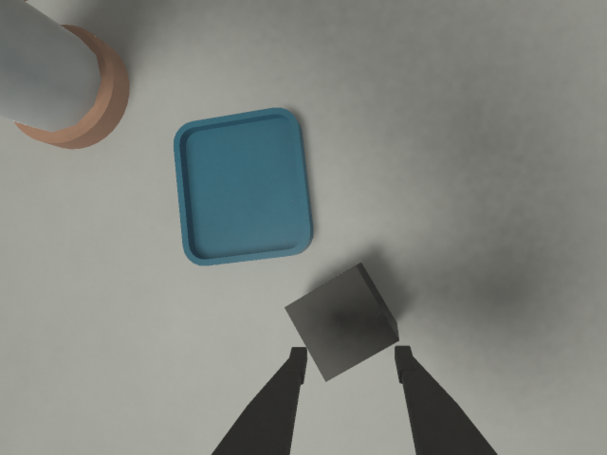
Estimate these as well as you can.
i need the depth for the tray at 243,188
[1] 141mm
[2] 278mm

[2]

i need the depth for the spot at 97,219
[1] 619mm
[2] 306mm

[2]

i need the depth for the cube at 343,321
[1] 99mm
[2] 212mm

[2]

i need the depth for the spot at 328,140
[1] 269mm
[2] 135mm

[1]

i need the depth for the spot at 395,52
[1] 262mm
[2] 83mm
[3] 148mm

[1]

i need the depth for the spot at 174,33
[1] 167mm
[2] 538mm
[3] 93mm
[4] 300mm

[4]

